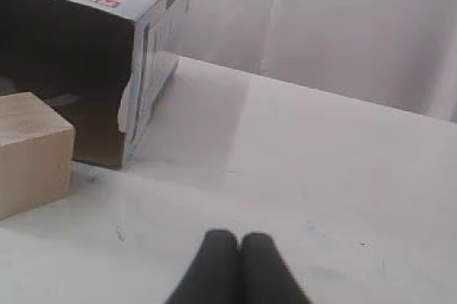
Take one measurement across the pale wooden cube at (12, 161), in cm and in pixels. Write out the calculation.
Physical size ≈ 8.3 cm
Edge pixels: (1, 97), (22, 211)
Size in the image = √((22 − 1)² + (211 − 97)²) = 116 px
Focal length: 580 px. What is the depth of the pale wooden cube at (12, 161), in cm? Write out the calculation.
Distance = focal length × physical size ÷ size in the image = 580 × 8.3 ÷ 116 = 41.5 cm
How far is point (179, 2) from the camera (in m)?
0.580
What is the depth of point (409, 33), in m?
0.799
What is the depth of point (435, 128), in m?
0.717
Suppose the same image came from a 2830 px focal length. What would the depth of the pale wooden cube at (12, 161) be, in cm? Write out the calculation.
Distance = focal length × physical size ÷ size in the image = 2830 × 8.3 ÷ 116 = 202.5 cm
